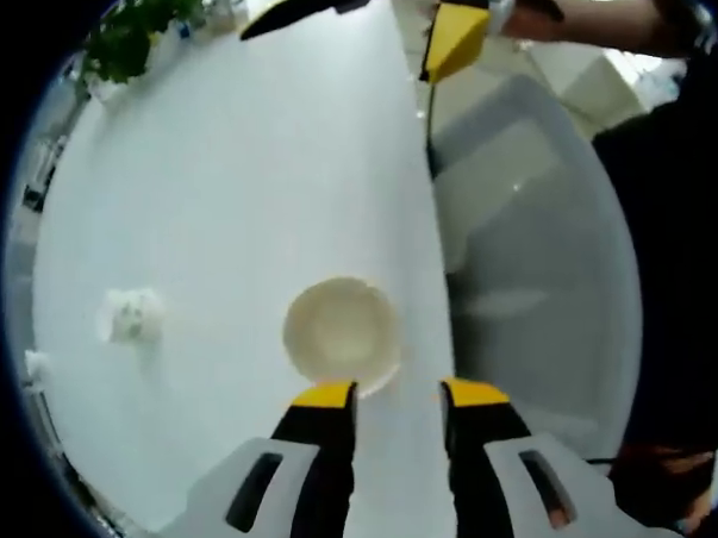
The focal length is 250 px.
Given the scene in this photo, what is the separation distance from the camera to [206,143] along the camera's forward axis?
0.910 ft

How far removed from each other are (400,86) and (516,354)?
1.270 feet

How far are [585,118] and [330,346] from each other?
107.85 inches

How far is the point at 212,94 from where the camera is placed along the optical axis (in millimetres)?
294

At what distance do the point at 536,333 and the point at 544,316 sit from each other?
0.066ft

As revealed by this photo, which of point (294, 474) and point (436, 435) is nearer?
point (294, 474)

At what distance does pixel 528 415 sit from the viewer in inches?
7.30

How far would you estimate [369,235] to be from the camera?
26.3cm

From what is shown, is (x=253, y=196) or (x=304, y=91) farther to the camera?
(x=304, y=91)

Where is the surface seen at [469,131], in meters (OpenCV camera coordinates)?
(0.120, -0.158, 0.238)

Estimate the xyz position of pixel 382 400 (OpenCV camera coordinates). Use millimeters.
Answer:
(21, 135, 235)

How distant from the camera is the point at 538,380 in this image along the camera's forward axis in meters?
0.186

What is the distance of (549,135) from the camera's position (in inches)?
6.60

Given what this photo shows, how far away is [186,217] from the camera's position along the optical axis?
0.852ft

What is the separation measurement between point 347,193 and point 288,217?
0.224ft

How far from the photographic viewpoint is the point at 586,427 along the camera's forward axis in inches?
4.65

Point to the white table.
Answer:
(224, 196)

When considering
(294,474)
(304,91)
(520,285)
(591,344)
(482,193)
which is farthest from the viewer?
(304,91)
